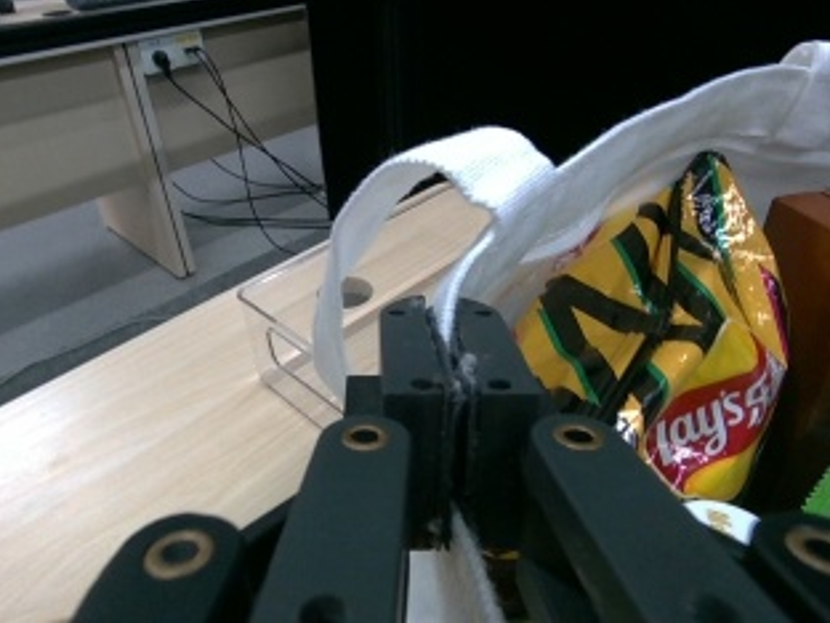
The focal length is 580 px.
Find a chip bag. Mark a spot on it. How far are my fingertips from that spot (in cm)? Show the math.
Where the fingertips would meet: at (436, 342), depth ≈ 11.4 cm
Chip bag: at (674, 344), depth ≈ 18.9 cm
Ahead = object depth - fingertip depth = 18.9 - 11.4 = 7.5 cm
Right of the fingertips ≈ 8.5 cm
Down from the fingertips ≈ 0.6 cm
Total distance = √(ahead² + right² + down²) = √(7.5² + 8.5² + 0.6²) = 11.4 cm
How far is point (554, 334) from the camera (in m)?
0.201
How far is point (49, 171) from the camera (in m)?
1.375
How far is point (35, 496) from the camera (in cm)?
34.6
